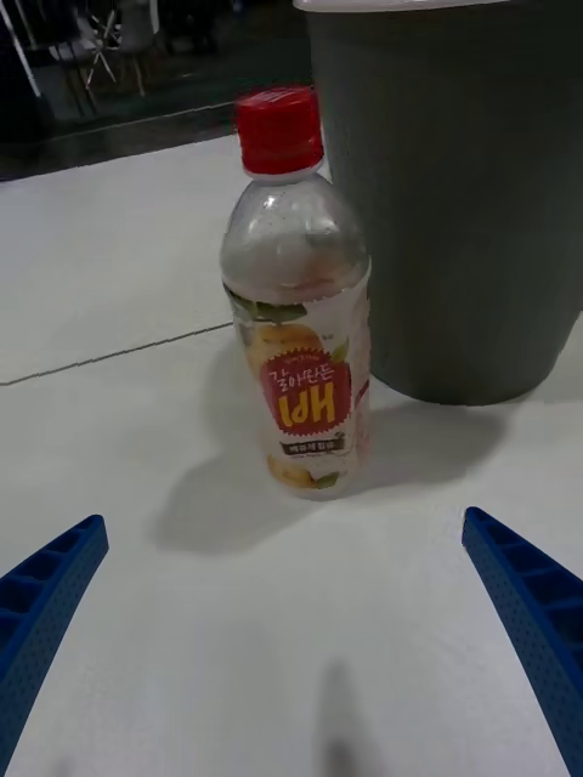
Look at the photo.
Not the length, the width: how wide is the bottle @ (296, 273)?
6.3 cm
